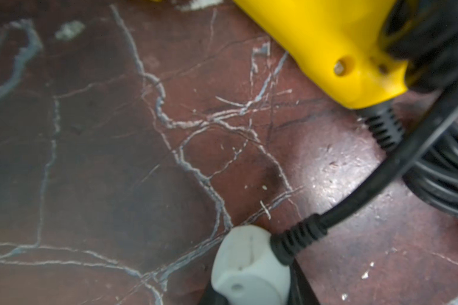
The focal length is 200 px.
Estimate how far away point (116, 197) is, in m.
0.09
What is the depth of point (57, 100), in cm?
7.9
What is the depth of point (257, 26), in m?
0.07
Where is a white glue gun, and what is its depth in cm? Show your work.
Pixel: (246, 261)
Edges: (210, 278), (290, 278)
Apparent size = 290 - 210 = 80 px
Real size ≈ 2.8 cm
Depth = focal length × real size / apparent size = 200 × 2.8 / 80 = 7.0 cm
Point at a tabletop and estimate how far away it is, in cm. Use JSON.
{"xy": [94, 159], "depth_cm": 8.5}
